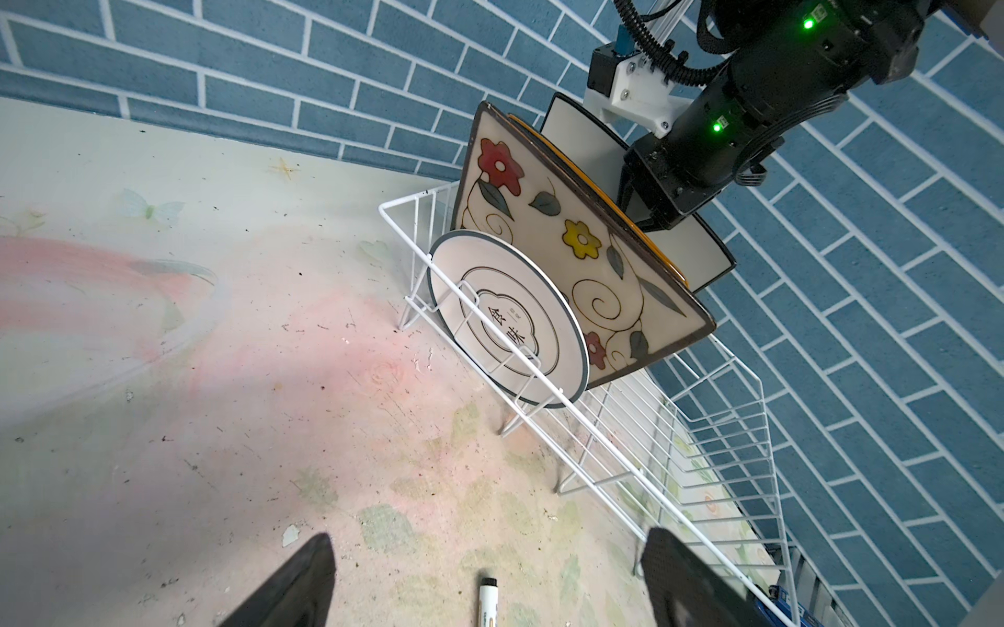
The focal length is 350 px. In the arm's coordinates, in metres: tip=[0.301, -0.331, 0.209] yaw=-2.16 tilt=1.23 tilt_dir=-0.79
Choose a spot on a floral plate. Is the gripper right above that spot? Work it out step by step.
Floral plate: pixel (575, 260)
Spot straight below the gripper: (324, 619)
Offset right in the image ≈ 0.097 m
Offset up in the image ≈ 0.206 m
Image right, in the arm's axes = (cos(yaw), sin(yaw)) = (cos(-2.16), sin(-2.16)) = (-0.556, -0.831)
Image up, in the arm's axes = (-sin(yaw), cos(yaw)) = (0.831, -0.556)
Move = offset right × image right + offset up × image up = 0.097 × (-0.556, -0.831) + 0.206 × (0.831, -0.556) = (0.117, -0.195) m
Target = tip + move = (0.301, -0.331) + (0.117, -0.195) = (0.418, -0.526) m
Length of the move = √(0.117² + (-0.195)²) = 0.227 m
Lined up (within 0.02 m)? 0.227 ≥ 0.02, so no
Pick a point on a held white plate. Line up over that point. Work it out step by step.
Held white plate: pixel (573, 129)
Spot straight below the gripper: (324, 619)
Offset right in the image ≈ 0.069 m
Offset up in the image ≈ 0.299 m
Image right, in the arm's axes = (cos(yaw), sin(yaw)) = (cos(-2.16), sin(-2.16)) = (-0.556, -0.831)
Image up, in the arm's axes = (-sin(yaw), cos(yaw)) = (0.831, -0.556)
Move = offset right × image right + offset up × image up = 0.069 × (-0.556, -0.831) + 0.299 × (0.831, -0.556) = (0.210, -0.224) m
Target = tip + move = (0.301, -0.331) + (0.210, -0.224) = (0.511, -0.555) m
Length of the move = √(0.210² + (-0.224)²) = 0.307 m
Lined up to begin with (within 0.02 m)? 0.307 ≥ 0.02, so no
